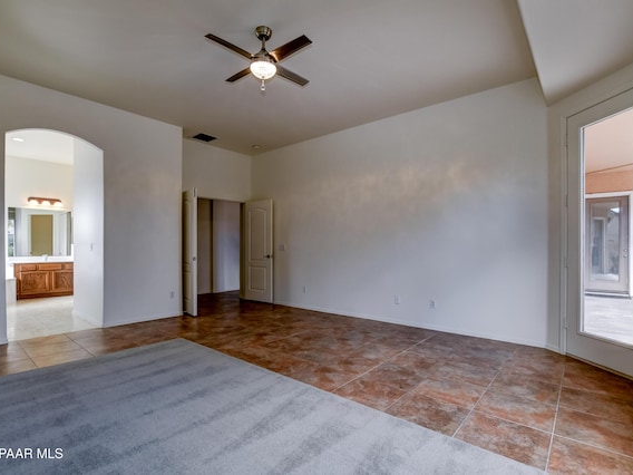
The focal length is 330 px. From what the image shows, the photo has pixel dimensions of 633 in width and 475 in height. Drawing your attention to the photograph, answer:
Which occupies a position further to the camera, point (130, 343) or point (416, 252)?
point (416, 252)

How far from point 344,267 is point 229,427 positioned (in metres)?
3.86

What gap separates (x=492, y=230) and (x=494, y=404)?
92.9 inches

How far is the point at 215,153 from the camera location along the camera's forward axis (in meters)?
6.79

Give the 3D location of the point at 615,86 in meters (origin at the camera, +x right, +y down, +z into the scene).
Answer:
(2.83, -1.43, 3.15)

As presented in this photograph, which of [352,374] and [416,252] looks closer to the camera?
[352,374]

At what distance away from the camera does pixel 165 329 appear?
468 cm

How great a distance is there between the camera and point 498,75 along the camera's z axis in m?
3.89

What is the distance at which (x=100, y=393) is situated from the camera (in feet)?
8.71

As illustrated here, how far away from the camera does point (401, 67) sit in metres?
3.71

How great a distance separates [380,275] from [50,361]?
171 inches

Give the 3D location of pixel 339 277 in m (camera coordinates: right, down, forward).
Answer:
(0.40, 0.71, 5.88)

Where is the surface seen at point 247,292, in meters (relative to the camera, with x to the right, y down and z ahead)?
(-1.55, 1.24, 7.33)

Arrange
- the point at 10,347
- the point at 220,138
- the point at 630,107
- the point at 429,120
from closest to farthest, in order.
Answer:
1. the point at 630,107
2. the point at 10,347
3. the point at 429,120
4. the point at 220,138

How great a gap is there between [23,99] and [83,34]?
69.9 inches

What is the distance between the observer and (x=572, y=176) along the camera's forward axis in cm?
361

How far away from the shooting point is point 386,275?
5.25m

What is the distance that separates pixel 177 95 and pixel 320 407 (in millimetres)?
4147

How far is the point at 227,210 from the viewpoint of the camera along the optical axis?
28.7 ft

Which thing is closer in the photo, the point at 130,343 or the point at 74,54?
the point at 74,54

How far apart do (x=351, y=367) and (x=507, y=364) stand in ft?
5.34

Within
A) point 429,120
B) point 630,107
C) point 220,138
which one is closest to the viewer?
point 630,107

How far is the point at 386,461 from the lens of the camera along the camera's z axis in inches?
73.1
